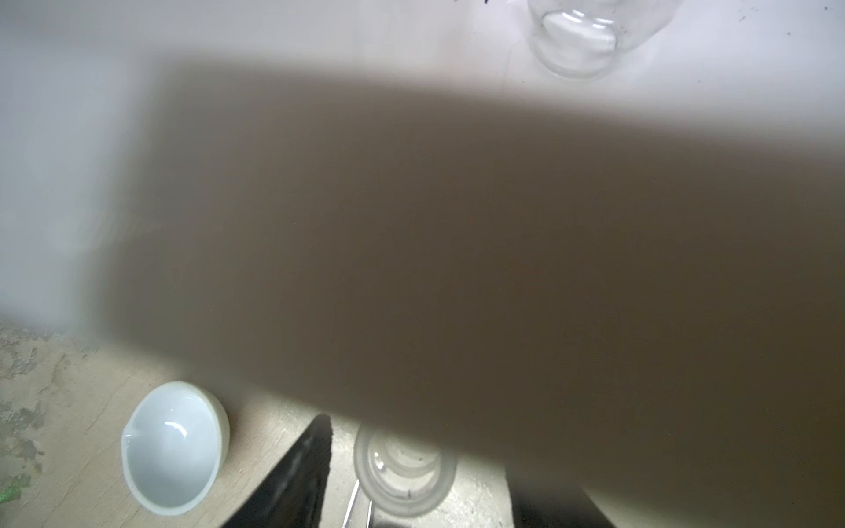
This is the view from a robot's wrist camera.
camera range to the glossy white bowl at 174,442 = 17.8 centimeters
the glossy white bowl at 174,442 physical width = 6.2 centimeters
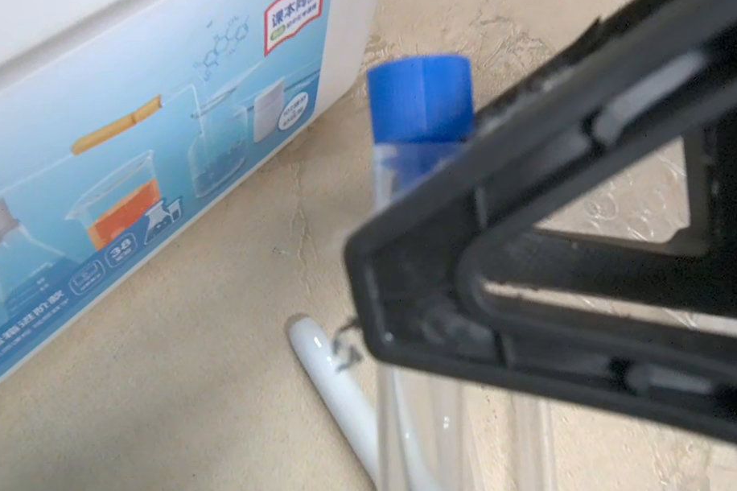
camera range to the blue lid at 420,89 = 7.4 centimeters
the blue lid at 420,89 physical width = 1.4 centimeters
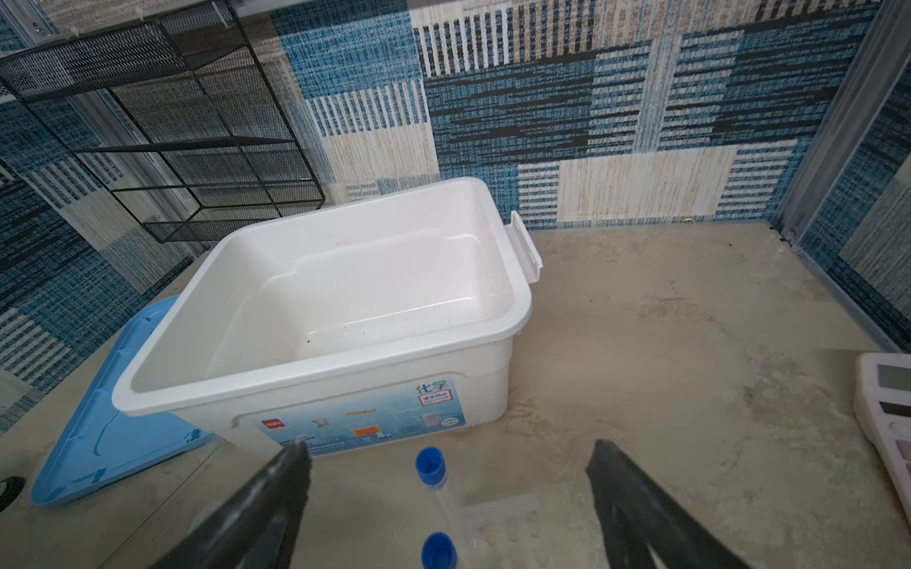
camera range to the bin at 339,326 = 48.6 centimeters
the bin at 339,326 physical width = 32.2 centimeters
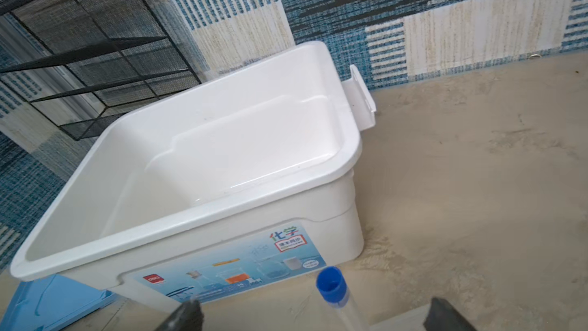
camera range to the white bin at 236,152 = 44.0 centimeters
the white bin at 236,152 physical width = 30.7 centimeters
